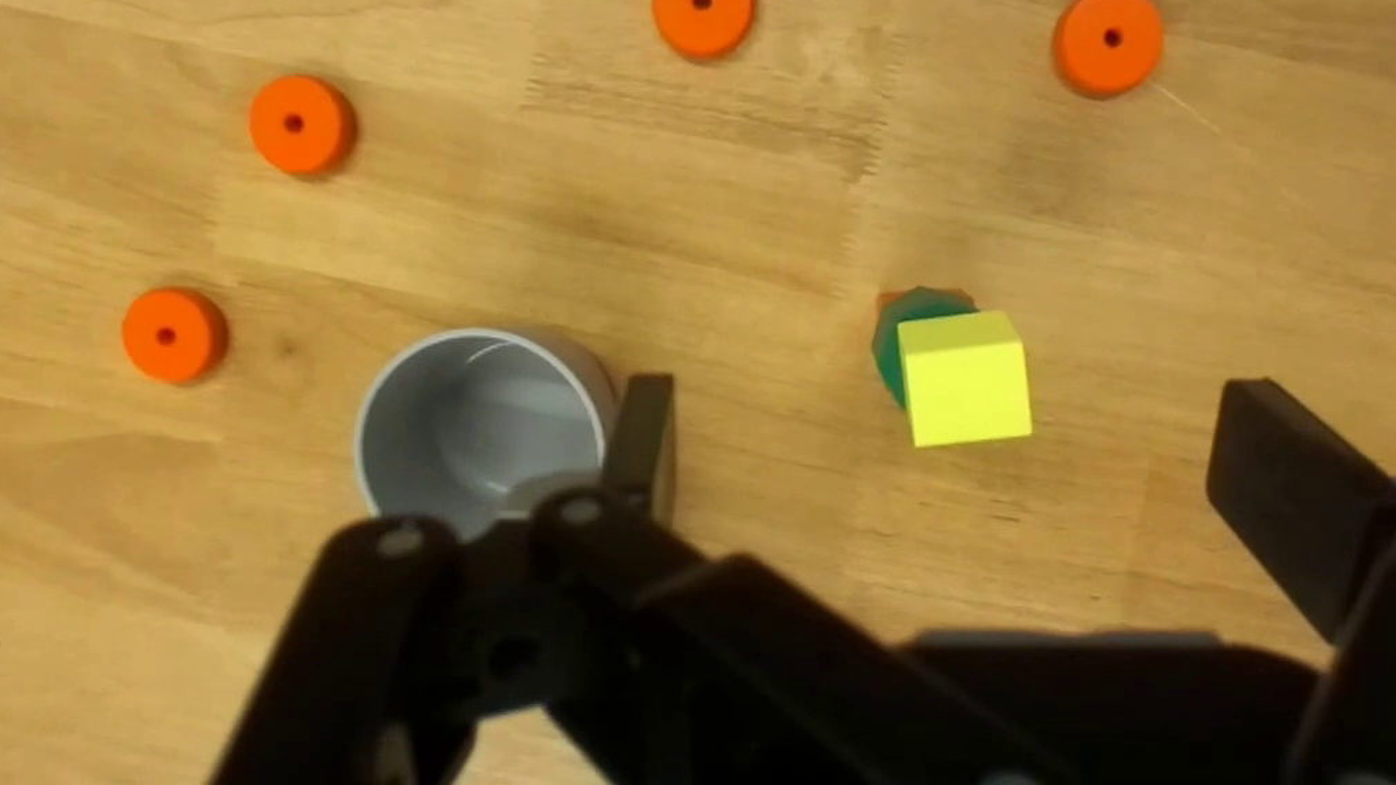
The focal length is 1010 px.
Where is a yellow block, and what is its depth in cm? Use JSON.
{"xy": [966, 388], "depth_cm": 29.1}
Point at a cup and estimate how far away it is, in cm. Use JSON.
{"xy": [483, 429], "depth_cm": 39.5}
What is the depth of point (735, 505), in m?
0.396
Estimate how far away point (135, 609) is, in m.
0.413
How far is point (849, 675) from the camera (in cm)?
8.3
